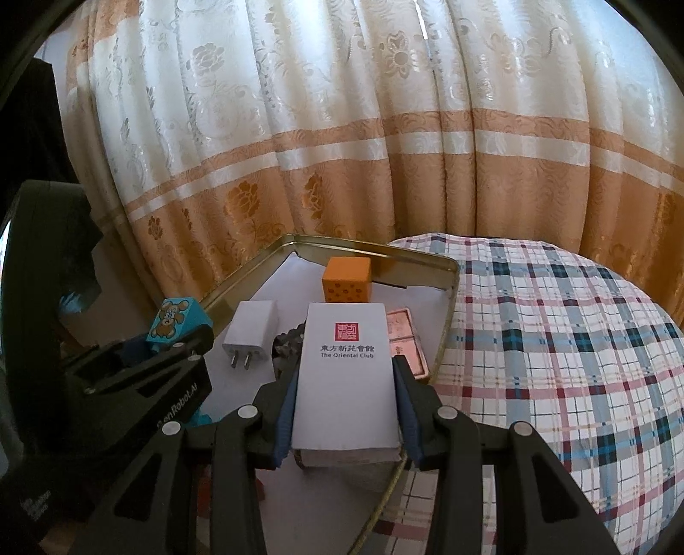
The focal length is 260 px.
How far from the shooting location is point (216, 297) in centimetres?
22.6

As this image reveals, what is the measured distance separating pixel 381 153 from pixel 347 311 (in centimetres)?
31.7

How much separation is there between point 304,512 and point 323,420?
3.28 inches

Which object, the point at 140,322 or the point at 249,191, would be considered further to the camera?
the point at 140,322

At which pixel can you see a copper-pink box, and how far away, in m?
(404, 342), 0.187 m

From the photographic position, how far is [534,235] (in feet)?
1.07

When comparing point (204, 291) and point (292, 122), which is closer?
point (292, 122)

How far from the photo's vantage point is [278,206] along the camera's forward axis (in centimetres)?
55.3

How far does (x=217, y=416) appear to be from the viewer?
16.7cm

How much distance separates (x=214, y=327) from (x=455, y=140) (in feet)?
1.25

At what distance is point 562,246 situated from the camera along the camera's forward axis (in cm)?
29.3

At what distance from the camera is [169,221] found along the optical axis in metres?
0.64

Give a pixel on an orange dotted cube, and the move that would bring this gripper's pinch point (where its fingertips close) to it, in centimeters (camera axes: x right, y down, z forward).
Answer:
(346, 280), offset (0.0, -4.8, 9.5)

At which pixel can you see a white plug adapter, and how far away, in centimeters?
(250,329), 21.0 centimeters

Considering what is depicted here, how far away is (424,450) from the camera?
6.4 centimetres

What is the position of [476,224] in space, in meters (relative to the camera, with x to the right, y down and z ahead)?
(0.207, -0.110, 0.369)

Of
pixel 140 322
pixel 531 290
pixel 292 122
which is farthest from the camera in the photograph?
pixel 140 322

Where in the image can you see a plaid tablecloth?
(556, 350)

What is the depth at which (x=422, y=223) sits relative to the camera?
0.41 metres

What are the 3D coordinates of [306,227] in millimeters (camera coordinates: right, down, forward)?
(-67, -116, 442)

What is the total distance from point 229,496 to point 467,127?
0.42 metres
